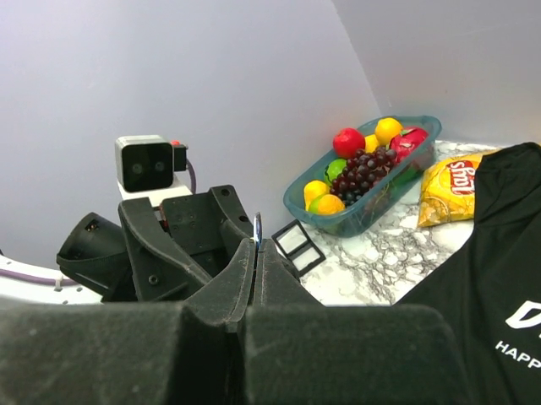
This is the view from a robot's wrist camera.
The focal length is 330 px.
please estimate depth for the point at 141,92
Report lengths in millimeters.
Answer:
660 mm
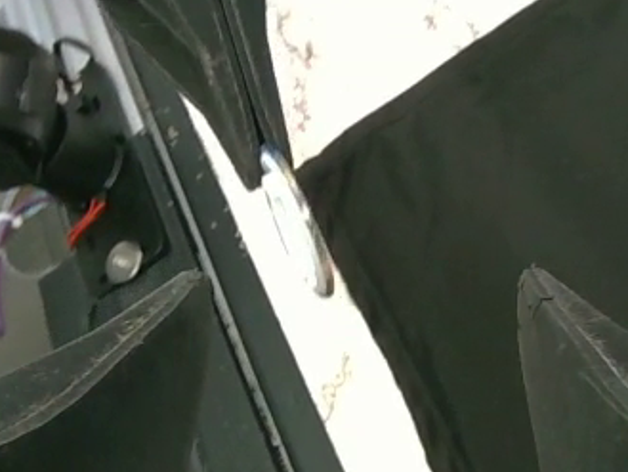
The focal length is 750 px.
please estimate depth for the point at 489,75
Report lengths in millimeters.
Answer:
449 mm
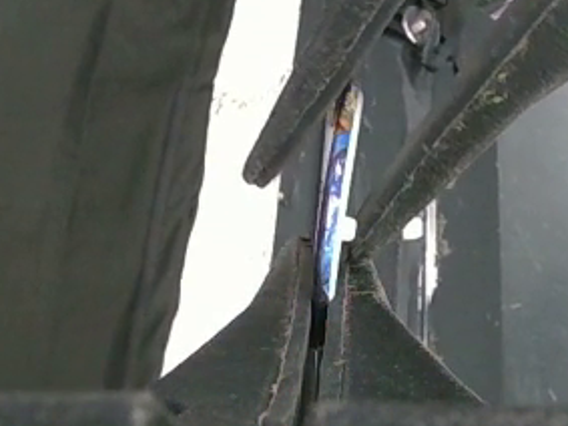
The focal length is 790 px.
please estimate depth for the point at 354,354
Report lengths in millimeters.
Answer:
92 mm
